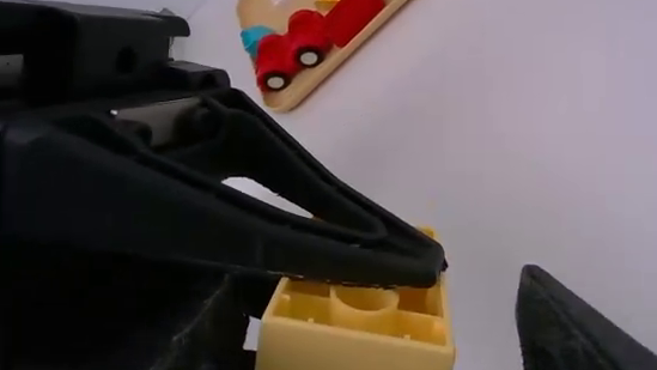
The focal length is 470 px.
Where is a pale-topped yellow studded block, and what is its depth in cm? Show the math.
Position in the image: (336, 344)
Edges: (259, 339), (452, 339)
Size in pixels = 452 - 259 = 193 px
Real size ≈ 3.3 cm
Distance from the camera = focal length · real size / size in pixels = 470 · 3.3 / 193 = 8.0 cm
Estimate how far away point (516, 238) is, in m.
0.289
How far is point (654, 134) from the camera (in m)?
0.268
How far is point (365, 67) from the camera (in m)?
0.448
